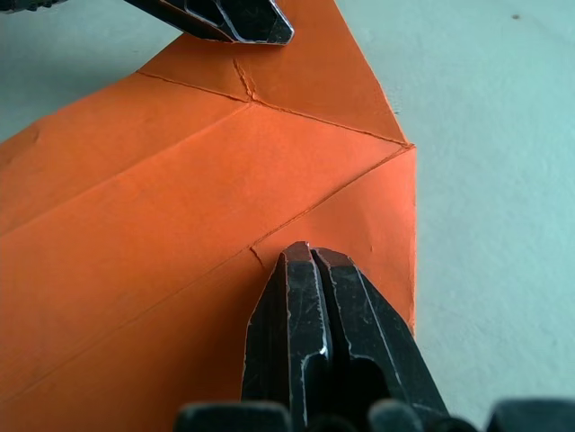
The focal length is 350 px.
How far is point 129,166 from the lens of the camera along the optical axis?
0.121m

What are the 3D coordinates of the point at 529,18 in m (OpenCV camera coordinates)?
(0.109, -0.088, 0.156)

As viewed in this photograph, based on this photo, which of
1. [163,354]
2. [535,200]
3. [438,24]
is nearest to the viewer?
[163,354]

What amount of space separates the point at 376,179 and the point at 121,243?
8.4cm

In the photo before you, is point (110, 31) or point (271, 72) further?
point (110, 31)

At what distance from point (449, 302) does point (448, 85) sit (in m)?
0.085

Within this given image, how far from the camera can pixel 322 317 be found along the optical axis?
0.212ft

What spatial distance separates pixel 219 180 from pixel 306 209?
31 mm

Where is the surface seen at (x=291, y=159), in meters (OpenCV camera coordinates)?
(0.001, -0.019, 0.121)

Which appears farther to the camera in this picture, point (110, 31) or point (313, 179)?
point (110, 31)

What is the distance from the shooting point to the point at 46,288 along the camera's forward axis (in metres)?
0.103

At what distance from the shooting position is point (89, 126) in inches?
5.02

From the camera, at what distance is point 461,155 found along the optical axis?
124mm

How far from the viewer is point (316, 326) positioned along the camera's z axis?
0.063 m

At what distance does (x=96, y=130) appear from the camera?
12.7 cm

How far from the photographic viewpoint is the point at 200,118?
0.128 metres

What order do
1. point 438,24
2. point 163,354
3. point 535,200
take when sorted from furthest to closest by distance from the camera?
point 438,24
point 535,200
point 163,354

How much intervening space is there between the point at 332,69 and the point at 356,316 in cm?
10.1

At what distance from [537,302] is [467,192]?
0.039 metres

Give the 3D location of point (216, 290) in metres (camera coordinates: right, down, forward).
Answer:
(-0.020, 0.021, 0.099)

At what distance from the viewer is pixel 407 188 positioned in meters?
0.116
